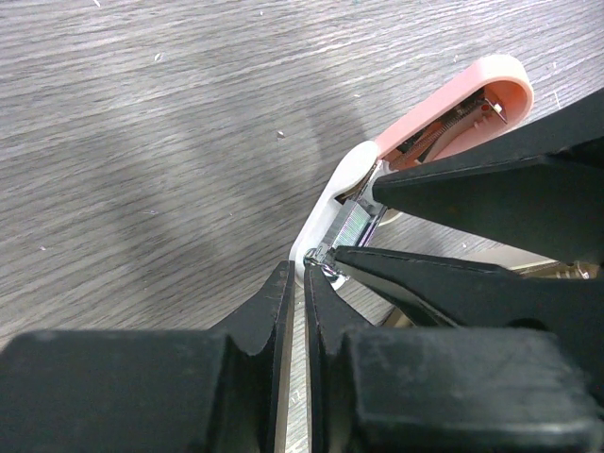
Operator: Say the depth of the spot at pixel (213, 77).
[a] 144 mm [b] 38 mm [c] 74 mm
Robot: a
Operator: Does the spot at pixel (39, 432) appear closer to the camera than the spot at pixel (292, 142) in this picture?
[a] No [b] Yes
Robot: b
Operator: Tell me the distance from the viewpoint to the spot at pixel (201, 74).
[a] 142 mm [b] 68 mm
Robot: a
